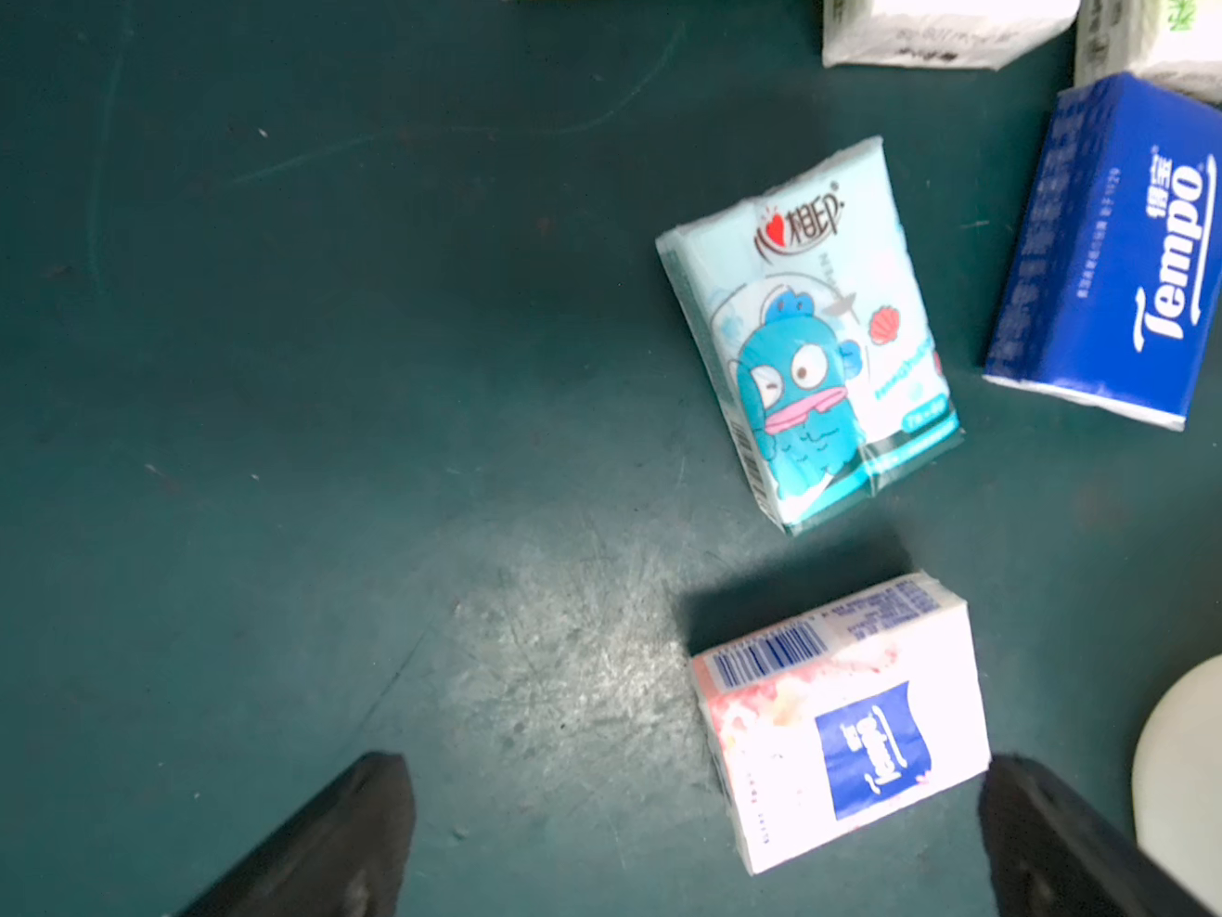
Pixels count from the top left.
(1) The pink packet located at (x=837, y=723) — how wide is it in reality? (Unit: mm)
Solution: About 73 mm.
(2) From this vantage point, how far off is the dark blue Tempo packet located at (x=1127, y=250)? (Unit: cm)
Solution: 15.3 cm or so.
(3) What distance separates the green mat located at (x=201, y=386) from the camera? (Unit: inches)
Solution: Its depth is about 5.4 in.
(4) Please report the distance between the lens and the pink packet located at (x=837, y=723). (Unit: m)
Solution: The pink packet located at (x=837, y=723) sits about 0.158 m away.
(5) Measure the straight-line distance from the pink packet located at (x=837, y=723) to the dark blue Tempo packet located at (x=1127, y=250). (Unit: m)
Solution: Somewhere around 0.131 m.
